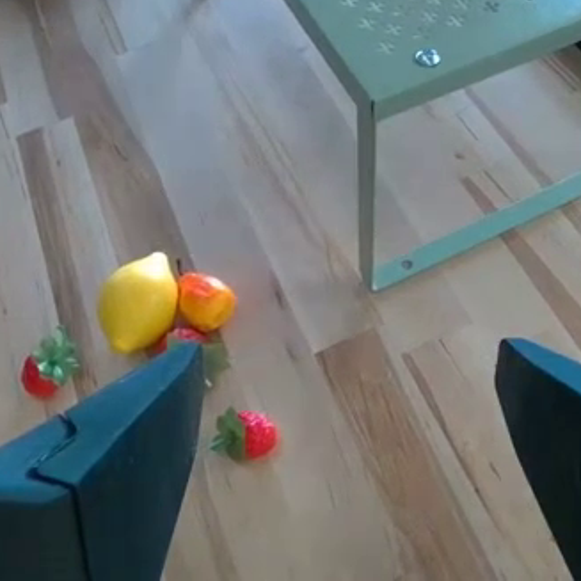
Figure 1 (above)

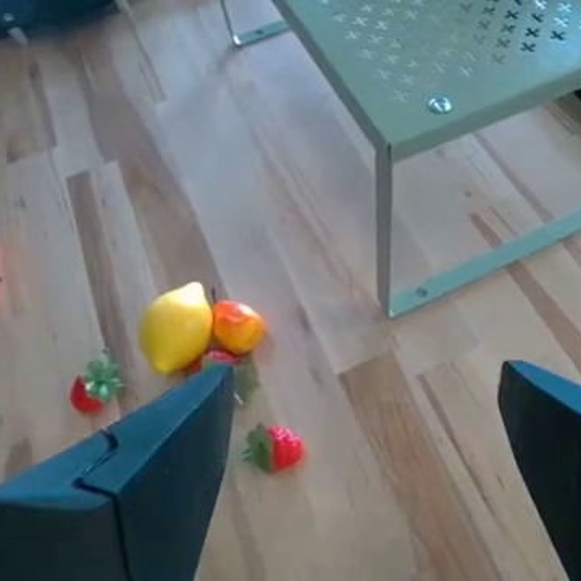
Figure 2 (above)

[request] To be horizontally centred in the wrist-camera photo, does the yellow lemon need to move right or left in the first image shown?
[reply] right
